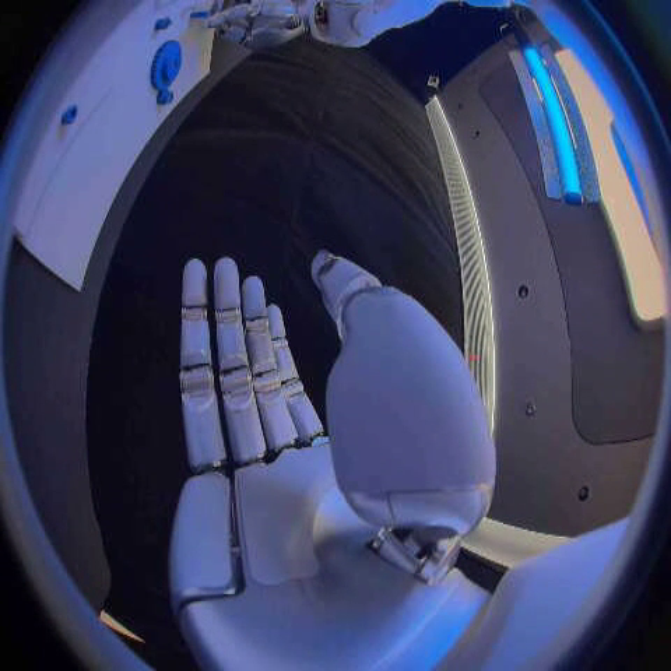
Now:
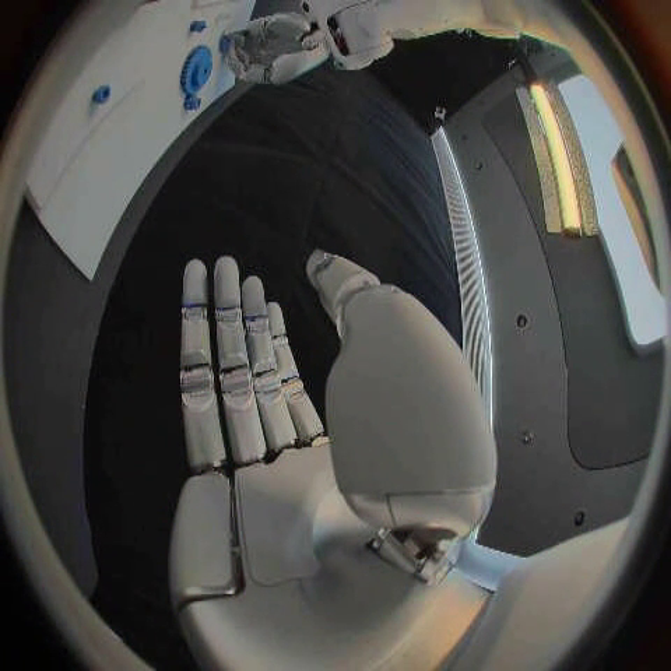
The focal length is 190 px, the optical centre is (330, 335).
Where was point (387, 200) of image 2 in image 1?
[382, 174]
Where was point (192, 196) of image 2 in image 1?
[179, 192]
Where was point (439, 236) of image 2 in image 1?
[438, 210]
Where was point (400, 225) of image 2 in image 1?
[396, 199]
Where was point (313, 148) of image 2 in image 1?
[302, 128]
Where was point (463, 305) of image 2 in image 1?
[464, 278]
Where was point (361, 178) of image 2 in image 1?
[353, 153]
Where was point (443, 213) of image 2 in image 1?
[441, 184]
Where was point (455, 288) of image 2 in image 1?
[455, 261]
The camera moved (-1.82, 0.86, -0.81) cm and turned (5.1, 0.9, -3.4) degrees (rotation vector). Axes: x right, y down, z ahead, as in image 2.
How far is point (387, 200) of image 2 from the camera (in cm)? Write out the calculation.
Same point in image 1: (382, 174)
Lens distortion: too large to triangulate
Depth ≈ 106.9 cm
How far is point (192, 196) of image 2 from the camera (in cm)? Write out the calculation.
Same point in image 1: (179, 192)
Lens distortion: too large to triangulate
Depth ≈ 52.1 cm
